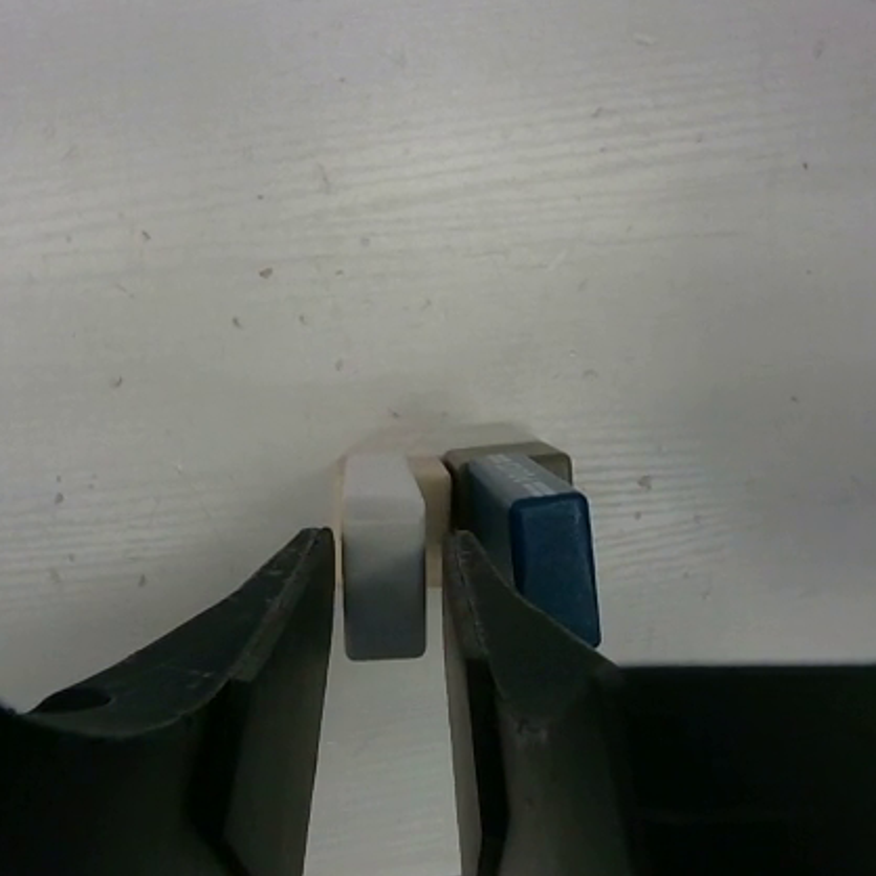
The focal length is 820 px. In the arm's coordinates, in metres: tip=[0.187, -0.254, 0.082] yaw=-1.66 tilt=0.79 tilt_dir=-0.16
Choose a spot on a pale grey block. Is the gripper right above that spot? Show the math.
Pale grey block: at (380, 491)
Spot straight below the gripper: (378, 584)
Error right in the picture: about 0.000 m
Error up in the picture: about 0.017 m
Picture right, in the arm's axes = (cos(yaw), sin(yaw)) = (cos(-1.66), sin(-1.66)) = (-0.089, -0.996)
Picture up, in the arm's axes = (-sin(yaw), cos(yaw)) = (0.996, -0.089)
Move = error right * picture right + error up * picture up = 0.000 * (-0.089, -0.996) + 0.017 * (0.996, -0.089) = (0.017, -0.002) m
New position = tip + move = (0.187, -0.254) + (0.017, -0.002) = (0.204, -0.256) m
Distance to move = sqrt(0.017^2 + (-0.002)^2) = 0.017 m
Lined up (within 0.02 m)? 0.017 < 0.02, so yes
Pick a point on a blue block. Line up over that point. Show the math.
Blue block: at (529, 520)
Spot straight below the gripper: (378, 584)
Error right in the picture: about 0.026 m
Error up in the picture: about 0.013 m
Picture right, in the arm's axes = (cos(yaw), sin(yaw)) = (cos(-1.66), sin(-1.66)) = (-0.089, -0.996)
Picture up, in the arm's axes = (-sin(yaw), cos(yaw)) = (0.996, -0.089)
Move = error right * picture right + error up * picture up = 0.026 * (-0.089, -0.996) + 0.013 * (0.996, -0.089) = (0.011, -0.027) m
New position = tip + move = (0.187, -0.254) + (0.011, -0.027) = (0.198, -0.281) m
Distance to move = sqrt(0.011^2 + (-0.027)^2) = 0.029 m
Lined up to begin with (within 0.02 m)? 0.029 >= 0.02, so no
